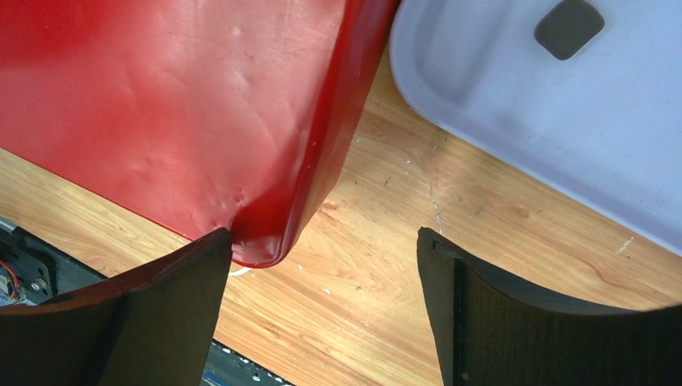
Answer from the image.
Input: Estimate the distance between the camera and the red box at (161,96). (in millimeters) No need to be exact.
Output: 131 millimetres
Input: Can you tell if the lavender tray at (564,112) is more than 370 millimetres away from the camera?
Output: no
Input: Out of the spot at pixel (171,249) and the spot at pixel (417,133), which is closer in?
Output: the spot at pixel (417,133)
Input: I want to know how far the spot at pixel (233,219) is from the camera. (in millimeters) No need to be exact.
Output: 144 millimetres
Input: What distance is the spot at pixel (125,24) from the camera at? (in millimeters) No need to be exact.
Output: 124 millimetres
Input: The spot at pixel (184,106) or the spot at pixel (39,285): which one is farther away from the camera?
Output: the spot at pixel (39,285)
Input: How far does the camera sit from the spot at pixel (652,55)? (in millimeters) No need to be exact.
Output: 131 millimetres
